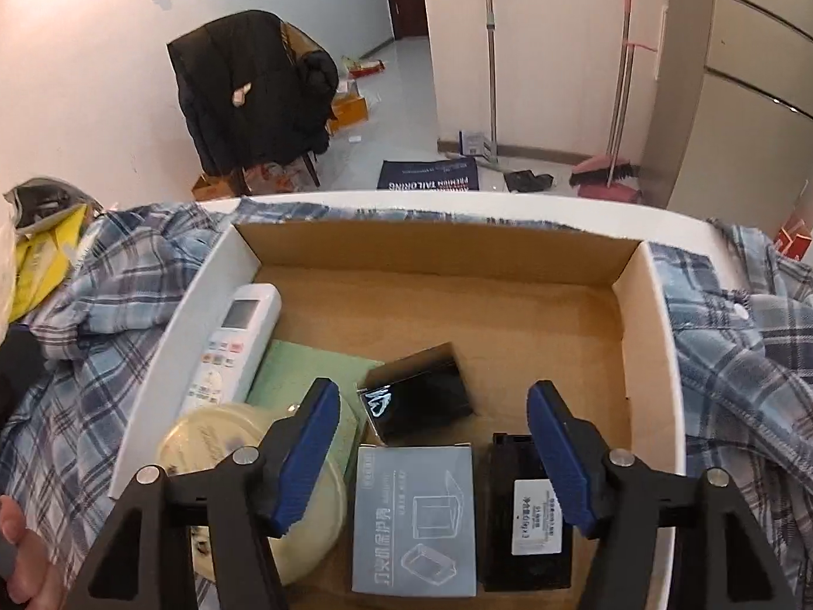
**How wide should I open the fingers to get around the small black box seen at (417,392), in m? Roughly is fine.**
0.04 meters

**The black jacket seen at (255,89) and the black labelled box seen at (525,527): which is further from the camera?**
The black jacket

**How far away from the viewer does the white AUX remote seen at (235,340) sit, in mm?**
171 millimeters

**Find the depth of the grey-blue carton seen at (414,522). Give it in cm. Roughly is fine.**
12 centimeters

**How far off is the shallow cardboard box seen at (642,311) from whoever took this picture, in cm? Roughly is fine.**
15 centimeters

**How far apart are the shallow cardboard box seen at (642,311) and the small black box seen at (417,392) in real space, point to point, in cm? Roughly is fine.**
11 centimeters

